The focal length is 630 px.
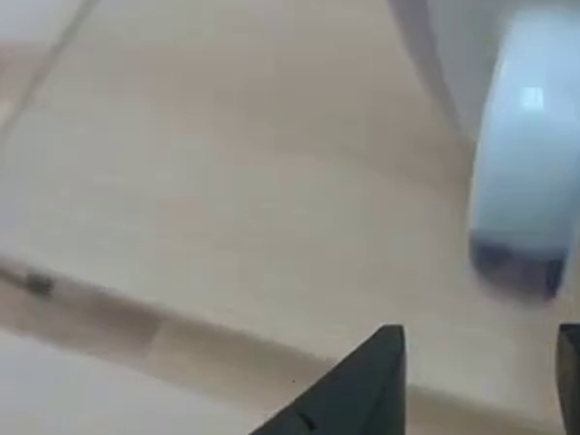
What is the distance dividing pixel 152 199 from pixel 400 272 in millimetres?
84

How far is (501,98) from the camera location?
8.1 cm

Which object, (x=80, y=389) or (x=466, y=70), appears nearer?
(x=466, y=70)

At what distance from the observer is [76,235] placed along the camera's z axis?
211 mm

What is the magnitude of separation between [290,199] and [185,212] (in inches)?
1.31

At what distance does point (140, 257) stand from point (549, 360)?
0.397 feet

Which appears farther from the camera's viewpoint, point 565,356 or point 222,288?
point 222,288

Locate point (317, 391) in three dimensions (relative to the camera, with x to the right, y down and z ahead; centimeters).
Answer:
(0.4, 2.2, 7.9)

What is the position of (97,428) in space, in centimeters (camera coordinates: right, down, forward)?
(-6.4, 7.2, 23.0)

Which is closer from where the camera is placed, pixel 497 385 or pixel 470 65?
pixel 470 65

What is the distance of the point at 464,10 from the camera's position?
0.091m

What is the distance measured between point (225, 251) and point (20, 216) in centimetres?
7.6

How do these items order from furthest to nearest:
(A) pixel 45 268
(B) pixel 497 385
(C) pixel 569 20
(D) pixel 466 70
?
(A) pixel 45 268, (B) pixel 497 385, (D) pixel 466 70, (C) pixel 569 20

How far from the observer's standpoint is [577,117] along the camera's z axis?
0.077 m

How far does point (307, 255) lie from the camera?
178 millimetres

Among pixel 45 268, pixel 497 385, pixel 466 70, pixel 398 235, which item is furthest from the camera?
pixel 45 268

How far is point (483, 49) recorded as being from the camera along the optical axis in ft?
0.306

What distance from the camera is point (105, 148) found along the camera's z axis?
22.5cm

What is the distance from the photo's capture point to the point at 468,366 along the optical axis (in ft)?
0.482

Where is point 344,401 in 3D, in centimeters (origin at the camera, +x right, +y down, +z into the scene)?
(0.7, 2.2, 7.5)

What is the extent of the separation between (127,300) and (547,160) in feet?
0.476

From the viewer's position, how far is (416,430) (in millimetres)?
188

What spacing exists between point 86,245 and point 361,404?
151 millimetres
